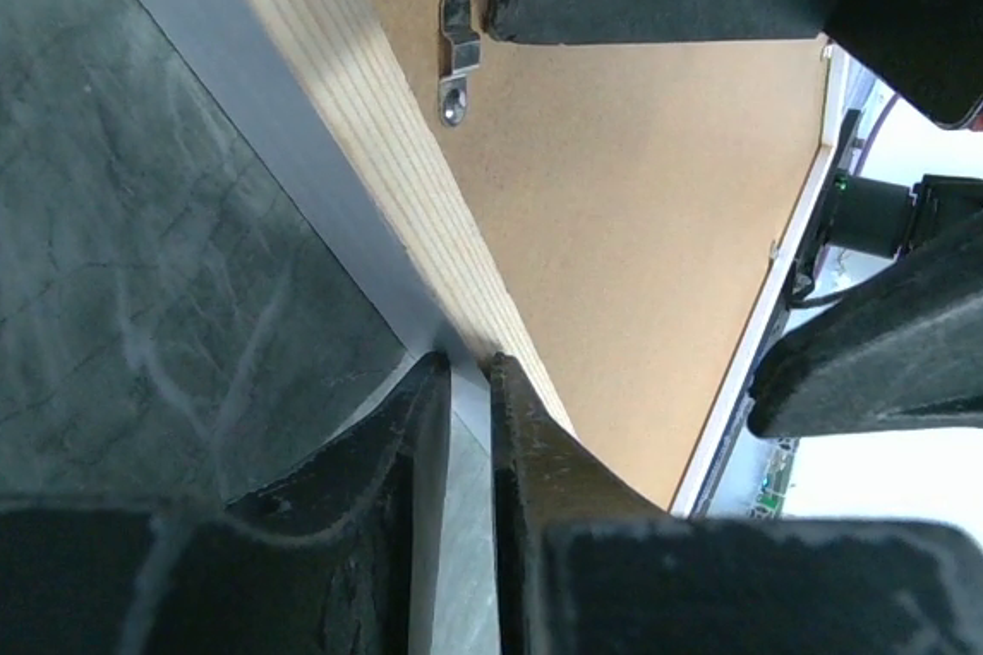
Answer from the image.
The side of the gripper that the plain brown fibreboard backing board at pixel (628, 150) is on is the right.
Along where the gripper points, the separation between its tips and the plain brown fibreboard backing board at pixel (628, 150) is 3.1 inches.
